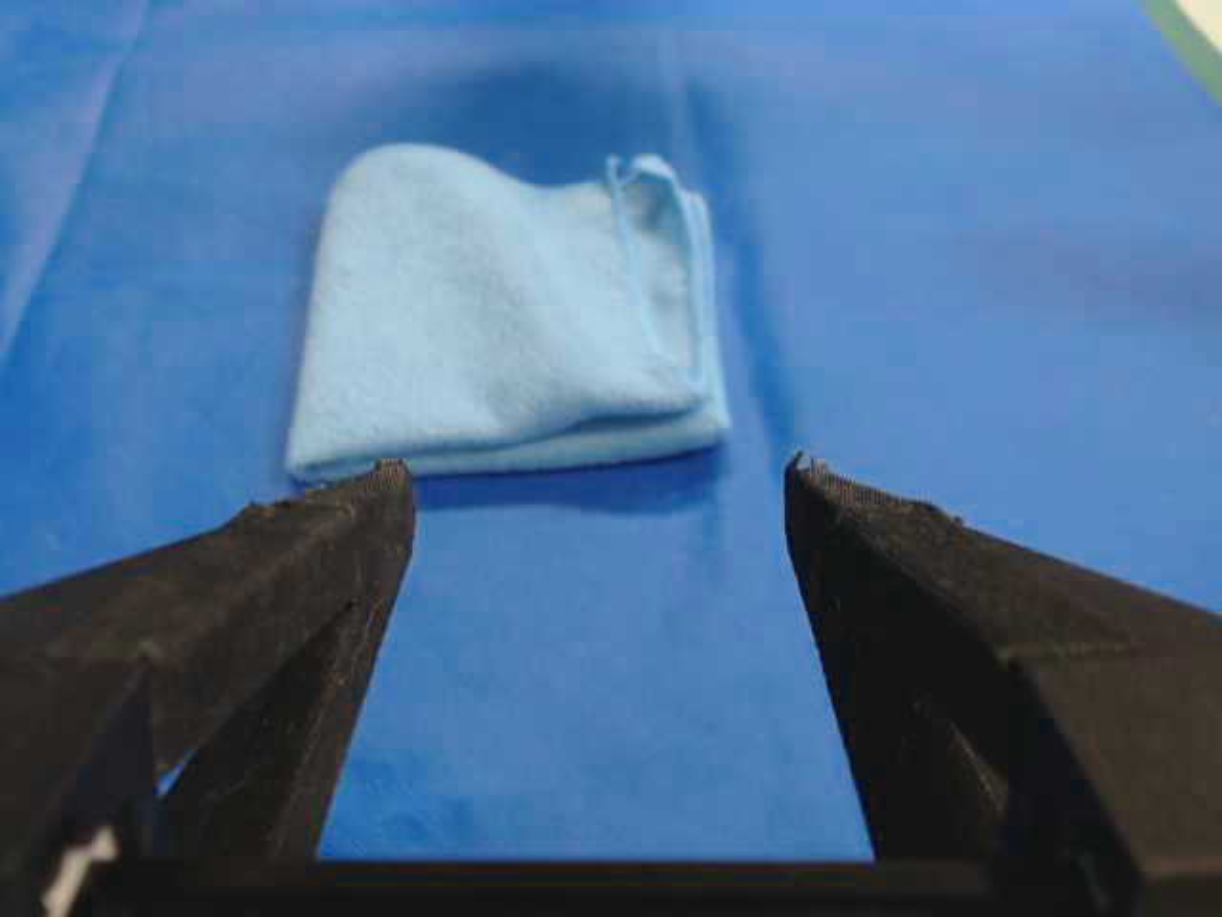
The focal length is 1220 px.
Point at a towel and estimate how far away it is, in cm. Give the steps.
Location: (503, 323)
Edge pixels: (308, 315), (713, 295)
Span in pixels = √((713 - 308)² + (315 - 295)²) = 405 px
True span ≈ 15.1 cm
Distance = focal length · true span / span in pixels = 1220 · 15.1 / 405 = 45.5 cm
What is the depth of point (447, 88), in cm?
58.9
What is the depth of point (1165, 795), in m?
0.088
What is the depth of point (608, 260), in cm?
47.1
